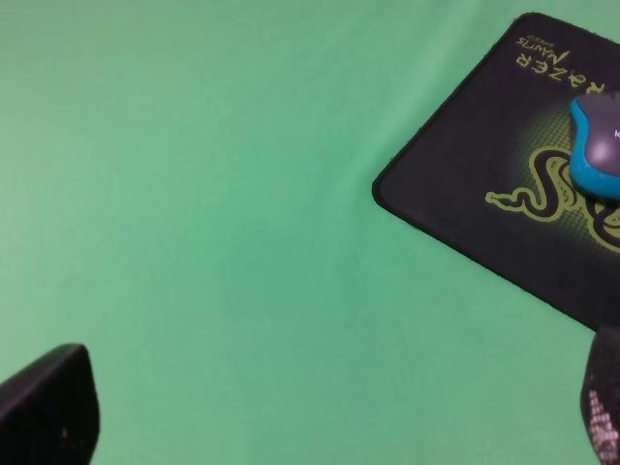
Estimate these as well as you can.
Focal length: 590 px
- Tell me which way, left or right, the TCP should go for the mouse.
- Right.
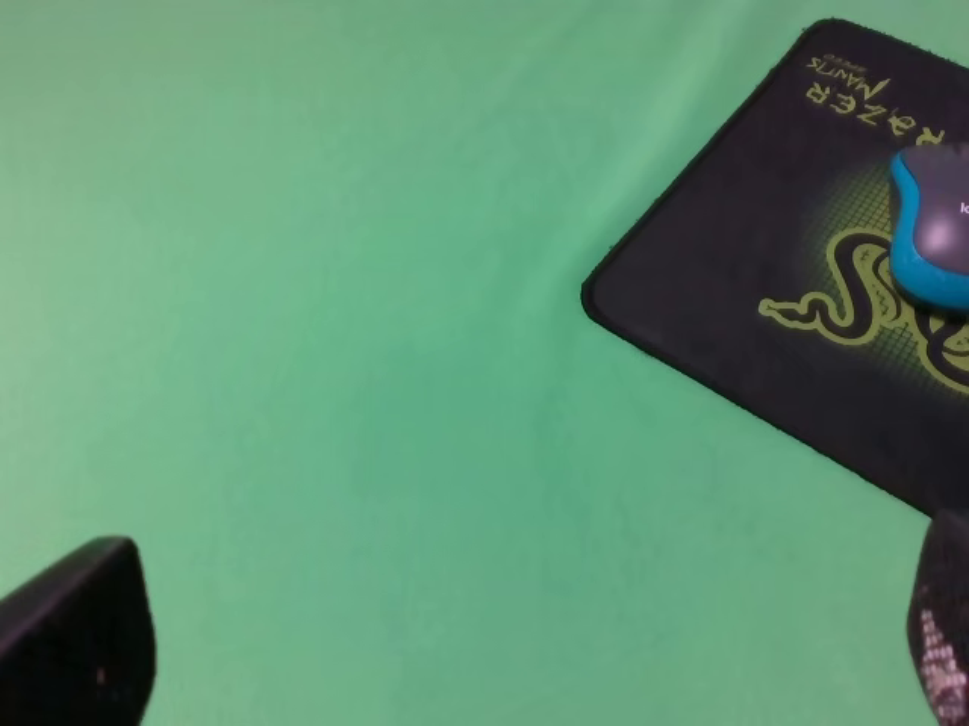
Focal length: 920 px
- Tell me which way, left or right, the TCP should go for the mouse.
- Right.
